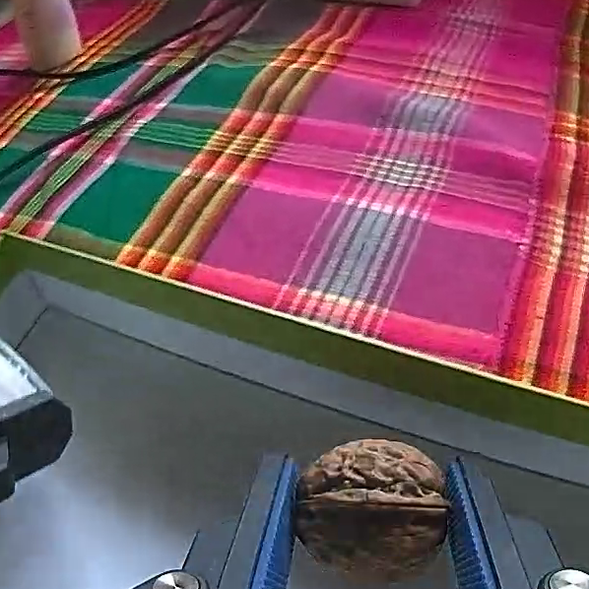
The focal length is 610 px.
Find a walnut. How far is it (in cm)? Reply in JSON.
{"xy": [372, 508], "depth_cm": 10.6}
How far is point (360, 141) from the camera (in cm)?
22.3
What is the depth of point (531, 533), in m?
0.09
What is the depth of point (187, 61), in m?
0.27
